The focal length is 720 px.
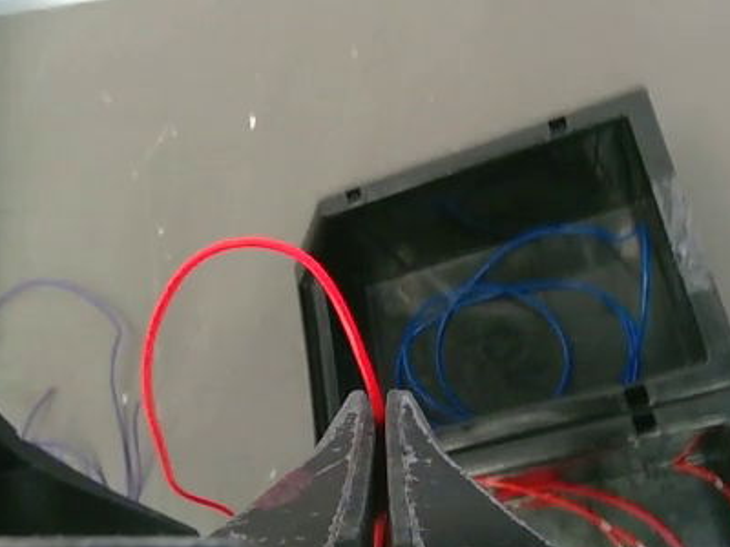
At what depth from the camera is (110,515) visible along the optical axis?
0.273 meters

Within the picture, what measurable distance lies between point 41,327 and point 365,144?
0.246 m

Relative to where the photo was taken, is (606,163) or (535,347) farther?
(535,347)

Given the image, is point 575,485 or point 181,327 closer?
point 575,485

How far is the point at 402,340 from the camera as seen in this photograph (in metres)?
0.361

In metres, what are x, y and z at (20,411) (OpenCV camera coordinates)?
(-0.218, 0.088, 0.458)

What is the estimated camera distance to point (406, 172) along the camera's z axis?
0.304 meters

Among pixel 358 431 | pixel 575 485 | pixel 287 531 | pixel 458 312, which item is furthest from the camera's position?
pixel 458 312

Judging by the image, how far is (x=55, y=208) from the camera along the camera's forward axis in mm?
512

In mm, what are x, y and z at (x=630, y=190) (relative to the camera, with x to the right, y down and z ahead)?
(121, -38, 321)

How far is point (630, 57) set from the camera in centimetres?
37.1

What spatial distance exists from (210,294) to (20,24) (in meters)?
0.344

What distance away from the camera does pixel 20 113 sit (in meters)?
0.568

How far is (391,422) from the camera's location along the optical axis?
0.123 meters

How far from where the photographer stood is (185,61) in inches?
20.13

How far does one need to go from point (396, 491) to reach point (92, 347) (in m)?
0.400

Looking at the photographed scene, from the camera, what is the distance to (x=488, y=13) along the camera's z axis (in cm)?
41.9

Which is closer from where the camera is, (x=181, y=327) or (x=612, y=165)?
(x=612, y=165)

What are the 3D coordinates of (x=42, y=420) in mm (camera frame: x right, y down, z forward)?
(-200, 92, 448)

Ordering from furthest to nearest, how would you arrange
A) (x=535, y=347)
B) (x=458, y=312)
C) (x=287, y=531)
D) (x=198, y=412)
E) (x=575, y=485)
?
(x=198, y=412), (x=458, y=312), (x=535, y=347), (x=575, y=485), (x=287, y=531)

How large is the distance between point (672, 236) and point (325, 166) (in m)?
0.228

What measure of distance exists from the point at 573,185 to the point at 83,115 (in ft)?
1.243

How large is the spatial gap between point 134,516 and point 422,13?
32.4 cm
